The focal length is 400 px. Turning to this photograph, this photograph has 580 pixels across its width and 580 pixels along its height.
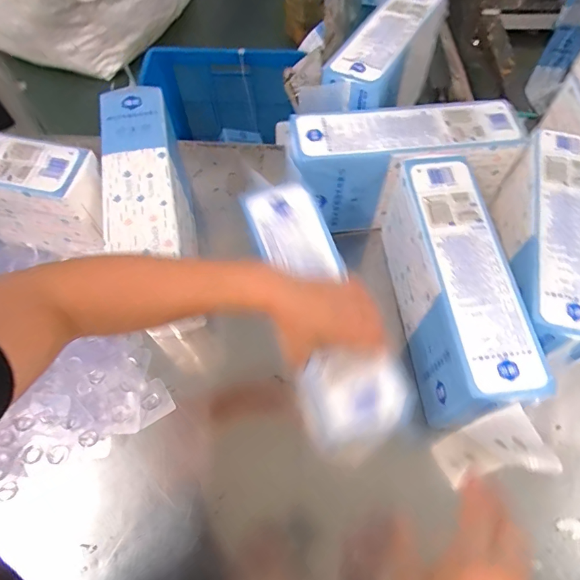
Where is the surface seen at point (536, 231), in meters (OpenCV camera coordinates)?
(0.296, -0.068, 0.475)

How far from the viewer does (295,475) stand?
764 millimetres

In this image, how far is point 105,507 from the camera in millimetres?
479

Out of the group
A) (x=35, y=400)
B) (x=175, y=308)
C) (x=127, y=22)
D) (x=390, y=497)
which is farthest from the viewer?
(x=127, y=22)

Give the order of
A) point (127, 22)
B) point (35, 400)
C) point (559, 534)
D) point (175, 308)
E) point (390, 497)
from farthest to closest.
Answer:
1. point (127, 22)
2. point (390, 497)
3. point (35, 400)
4. point (559, 534)
5. point (175, 308)

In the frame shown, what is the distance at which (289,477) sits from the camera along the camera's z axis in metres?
0.77

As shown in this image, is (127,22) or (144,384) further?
(127,22)

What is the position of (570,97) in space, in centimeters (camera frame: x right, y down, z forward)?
(42.4, -28.6, 61.6)

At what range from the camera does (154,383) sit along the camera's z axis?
1.794ft

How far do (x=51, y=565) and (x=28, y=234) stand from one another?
0.43 m

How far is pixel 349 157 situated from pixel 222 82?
3.713 ft

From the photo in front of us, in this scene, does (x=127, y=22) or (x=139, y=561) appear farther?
(x=127, y=22)

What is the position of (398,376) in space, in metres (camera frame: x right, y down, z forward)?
(0.162, 0.130, 0.579)

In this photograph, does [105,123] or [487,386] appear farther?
[105,123]

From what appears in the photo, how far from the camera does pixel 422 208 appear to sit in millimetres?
498

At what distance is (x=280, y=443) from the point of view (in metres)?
0.77

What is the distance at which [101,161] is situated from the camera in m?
0.54

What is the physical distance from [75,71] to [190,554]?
6.488ft

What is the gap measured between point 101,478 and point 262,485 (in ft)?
1.19

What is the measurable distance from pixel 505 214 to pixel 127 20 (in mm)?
1974

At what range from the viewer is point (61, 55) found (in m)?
1.73

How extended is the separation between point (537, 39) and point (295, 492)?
248.2 centimetres

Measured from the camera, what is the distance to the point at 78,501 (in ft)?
1.58
